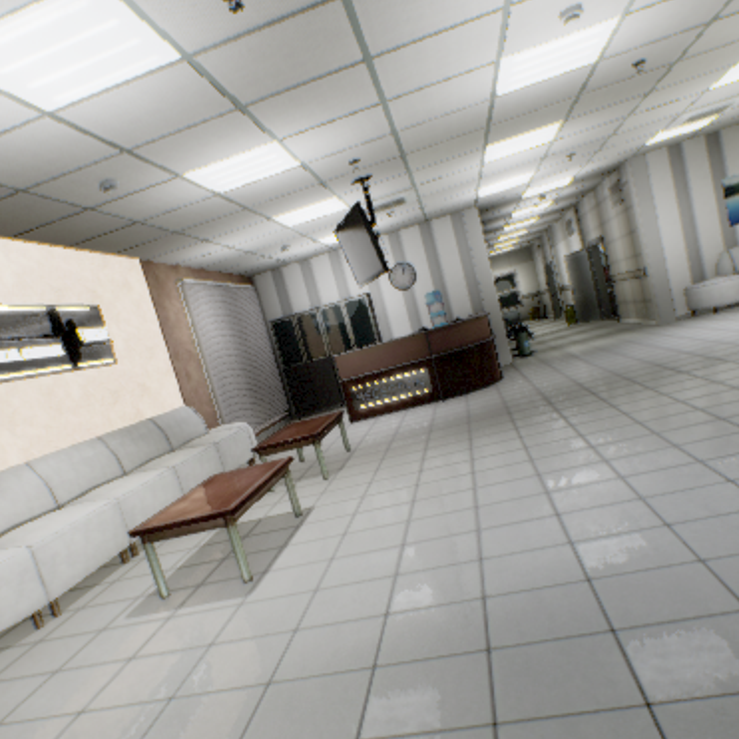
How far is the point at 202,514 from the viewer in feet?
13.6

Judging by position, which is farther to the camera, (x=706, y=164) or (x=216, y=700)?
(x=706, y=164)

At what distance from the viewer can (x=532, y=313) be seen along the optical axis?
92.6 feet

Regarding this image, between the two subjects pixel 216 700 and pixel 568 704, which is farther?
pixel 216 700

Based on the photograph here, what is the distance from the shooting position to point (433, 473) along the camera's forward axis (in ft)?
19.4

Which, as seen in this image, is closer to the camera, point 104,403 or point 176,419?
point 104,403

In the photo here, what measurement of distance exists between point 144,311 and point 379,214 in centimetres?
440

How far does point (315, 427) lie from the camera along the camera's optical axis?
728 cm

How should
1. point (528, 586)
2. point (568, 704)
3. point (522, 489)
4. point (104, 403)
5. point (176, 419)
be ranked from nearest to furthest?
point (568, 704) < point (528, 586) < point (522, 489) < point (104, 403) < point (176, 419)

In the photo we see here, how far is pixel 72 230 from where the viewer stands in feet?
22.5

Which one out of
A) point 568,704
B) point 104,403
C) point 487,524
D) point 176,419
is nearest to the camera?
point 568,704

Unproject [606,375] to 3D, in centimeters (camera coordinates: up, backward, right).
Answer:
(-14, -890, 320)

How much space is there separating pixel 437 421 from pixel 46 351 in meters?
4.94

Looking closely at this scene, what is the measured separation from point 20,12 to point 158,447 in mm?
5357

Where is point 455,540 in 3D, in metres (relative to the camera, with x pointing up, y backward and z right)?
(-1.10, -3.98, 0.54)

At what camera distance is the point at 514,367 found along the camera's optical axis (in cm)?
1282

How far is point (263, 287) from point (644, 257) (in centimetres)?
793

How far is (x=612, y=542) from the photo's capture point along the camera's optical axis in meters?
3.37

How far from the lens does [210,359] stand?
10.5m

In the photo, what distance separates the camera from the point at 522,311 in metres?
31.2

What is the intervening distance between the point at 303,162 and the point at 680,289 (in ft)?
30.5

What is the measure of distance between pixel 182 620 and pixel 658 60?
7103mm

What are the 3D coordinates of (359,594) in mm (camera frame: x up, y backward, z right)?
(-1291, -3503, -61)
